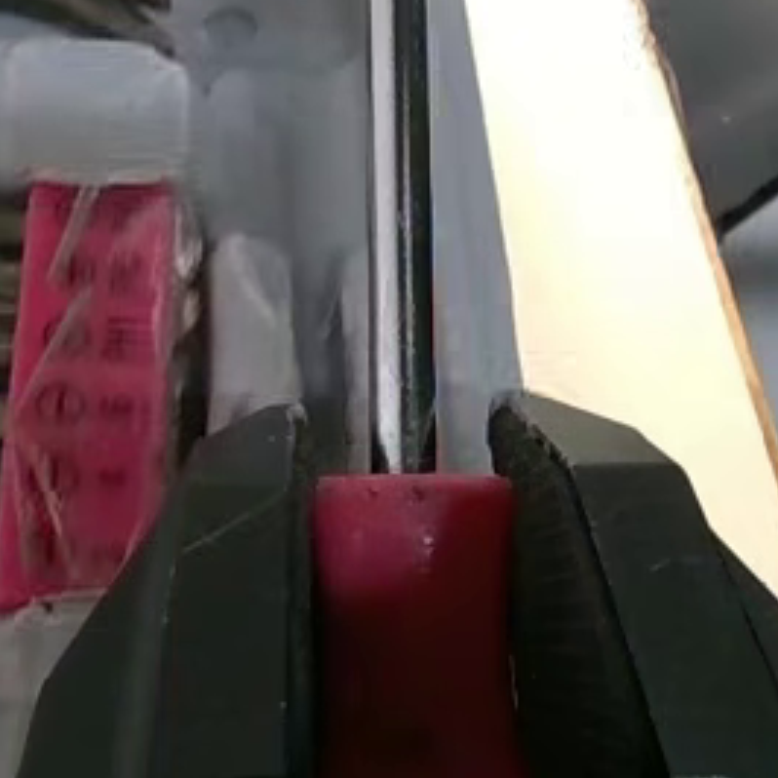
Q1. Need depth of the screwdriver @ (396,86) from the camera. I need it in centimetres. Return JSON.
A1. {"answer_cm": 10.5}

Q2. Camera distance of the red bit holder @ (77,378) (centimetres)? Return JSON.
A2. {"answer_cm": 12.1}

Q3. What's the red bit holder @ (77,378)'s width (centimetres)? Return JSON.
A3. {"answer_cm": 1.6}

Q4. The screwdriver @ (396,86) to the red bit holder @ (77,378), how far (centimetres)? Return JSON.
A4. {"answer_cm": 4.5}

